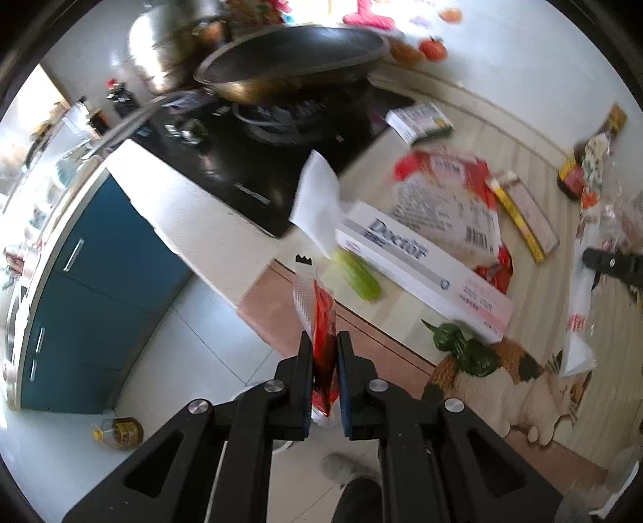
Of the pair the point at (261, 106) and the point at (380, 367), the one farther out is the point at (261, 106).
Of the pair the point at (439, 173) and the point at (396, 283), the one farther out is the point at (439, 173).
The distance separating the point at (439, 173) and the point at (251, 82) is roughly 30 centimetres.
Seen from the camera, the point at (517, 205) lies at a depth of 27 centimetres.
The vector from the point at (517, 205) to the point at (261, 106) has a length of 44 centimetres.
